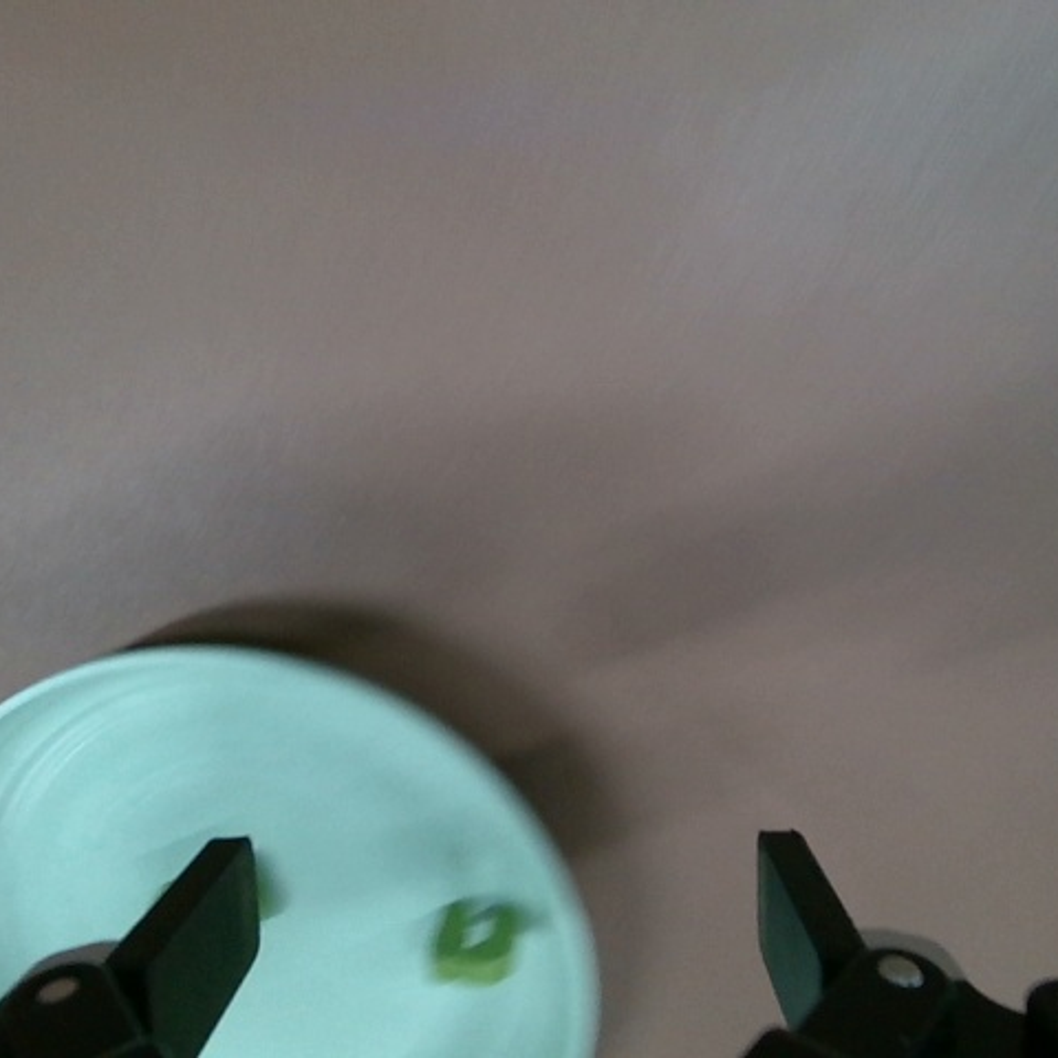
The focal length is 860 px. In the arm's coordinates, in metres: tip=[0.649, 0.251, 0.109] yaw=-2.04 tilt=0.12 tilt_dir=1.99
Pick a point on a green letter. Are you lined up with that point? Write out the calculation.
Green letter: pixel (479, 944)
Going straight down, the gripper lands at: (554, 645)
Gap right in the picture ≈ -0.026 m
Gap up in the picture ≈ -0.104 m
Picture right, in the arm's axes = (cos(yaw), sin(yaw)) = (cos(-2.04), sin(-2.04)) = (-0.452, -0.892)
Picture up, in the arm's axes = (-sin(yaw), cos(yaw)) = (0.892, -0.452)
Move = gap right × picture right + gap up × picture up = -0.026 × (-0.452, -0.892) + (-0.104) × (0.892, -0.452) = (-0.081, 0.070) m
Target = tip + move = (0.649, 0.251) + (-0.081, 0.070) = (0.568, 0.321) m
Distance to move = √((-0.081)² + 0.070²) = 0.107 m
Lined up (within 0.02 m)? 0.107 ≥ 0.02, so no
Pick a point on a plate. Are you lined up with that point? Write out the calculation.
Plate: pixel (120, 794)
Going straight down, the gripper lands at: (554, 645)
Gap right in the picture ≈ -0.149 m
Gap up in the picture ≈ -0.054 m
Picture right, in the arm's axes = (cos(yaw), sin(yaw)) = (cos(-2.04), sin(-2.04)) = (-0.452, -0.892)
Picture up, in the arm's axes = (-sin(yaw), cos(yaw)) = (0.892, -0.452)
Move = gap right × picture right + gap up × picture up = -0.149 × (-0.452, -0.892) + (-0.054) × (0.892, -0.452) = (0.019, 0.157) m
Target = tip + move = (0.649, 0.251) + (0.019, 0.157) = (0.668, 0.408) m
Distance to move = √(0.019² + 0.157²) = 0.158 m
Lined up (within 0.02 m)? 0.158 ≥ 0.02, so no
